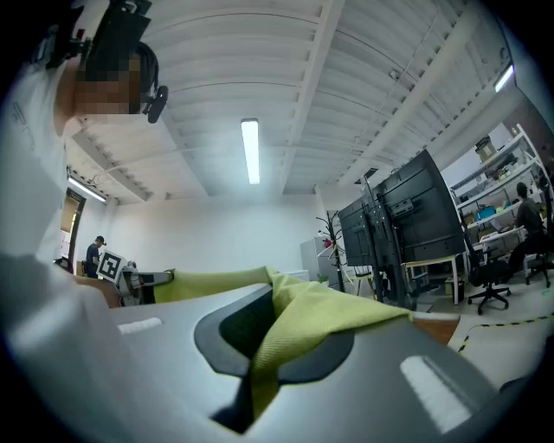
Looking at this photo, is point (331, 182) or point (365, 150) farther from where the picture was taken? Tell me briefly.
Point (331, 182) is deeper.

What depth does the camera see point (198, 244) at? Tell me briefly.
I'd estimate 2.45 m.

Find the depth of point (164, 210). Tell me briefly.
It's 2.57 m away.

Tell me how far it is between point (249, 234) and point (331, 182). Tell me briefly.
approx 2.39 m

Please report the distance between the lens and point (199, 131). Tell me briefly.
Looks like 1.49 m.

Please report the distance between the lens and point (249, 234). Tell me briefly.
Its depth is about 2.65 m.

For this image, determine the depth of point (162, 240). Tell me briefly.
Approximately 2.34 m.

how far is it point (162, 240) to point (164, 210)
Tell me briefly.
0.73 m

